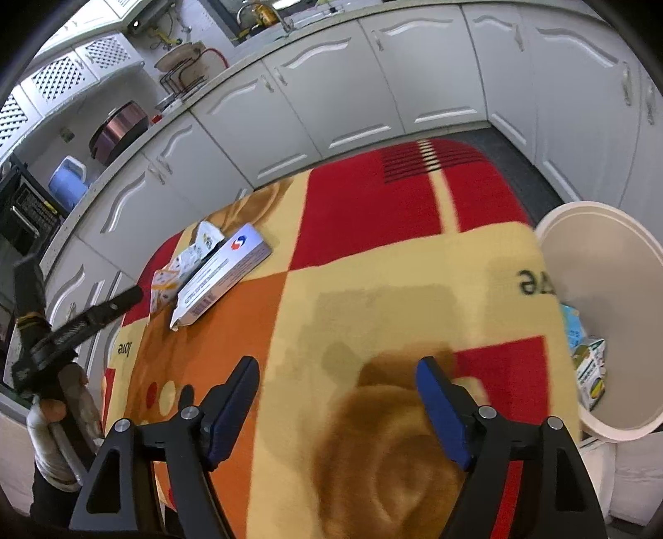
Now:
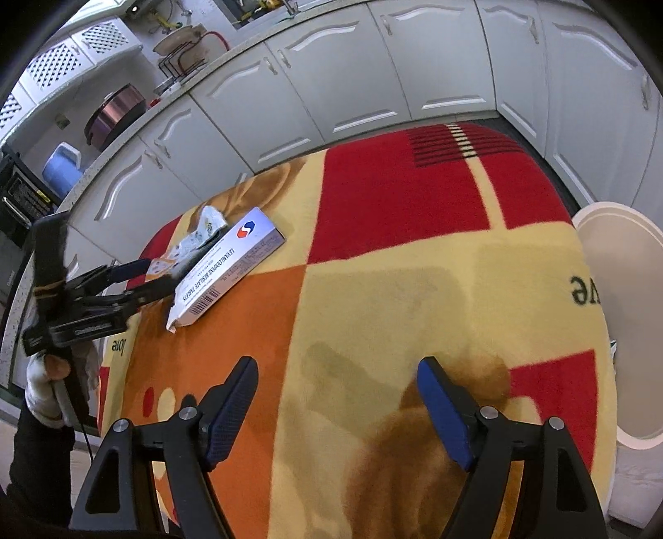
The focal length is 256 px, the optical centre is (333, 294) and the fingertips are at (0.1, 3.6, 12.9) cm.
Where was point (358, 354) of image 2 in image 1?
[329, 347]
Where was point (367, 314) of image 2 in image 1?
[336, 312]
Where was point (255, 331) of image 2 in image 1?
[245, 329]
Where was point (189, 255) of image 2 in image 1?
[192, 266]
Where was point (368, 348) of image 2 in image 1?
[336, 341]
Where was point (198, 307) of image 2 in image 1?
[197, 308]
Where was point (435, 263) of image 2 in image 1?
[393, 265]
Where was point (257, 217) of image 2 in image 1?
[248, 232]
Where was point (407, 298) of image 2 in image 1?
[367, 296]
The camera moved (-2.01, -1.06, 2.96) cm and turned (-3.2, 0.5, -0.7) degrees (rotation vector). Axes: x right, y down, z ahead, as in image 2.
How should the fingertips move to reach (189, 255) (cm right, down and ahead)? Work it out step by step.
In image 1: (192, 266)
Lens distortion: too large to triangulate
Depth ≈ 21.9 cm
Right of the camera ≈ -13.9 cm
Down from the camera ≈ -3.8 cm
Offset = (right, down, depth) - fingertips = (-13.9, -3.8, 21.9) - (0.1, 3.6, 12.9) = (-14.0, -7.4, 9.0) cm
Between the fingers? no
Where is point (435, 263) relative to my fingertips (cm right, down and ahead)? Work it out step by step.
In image 1: (393, 265)
Lens distortion: too large to triangulate
Depth ≈ 13.9 cm
Right of the camera ≈ 5.9 cm
Down from the camera ≈ -1.8 cm
Offset = (right, down, depth) - fingertips = (5.9, -1.8, 13.9) - (0.1, 3.6, 12.9) = (5.8, -5.4, 1.0) cm
Between the fingers? no
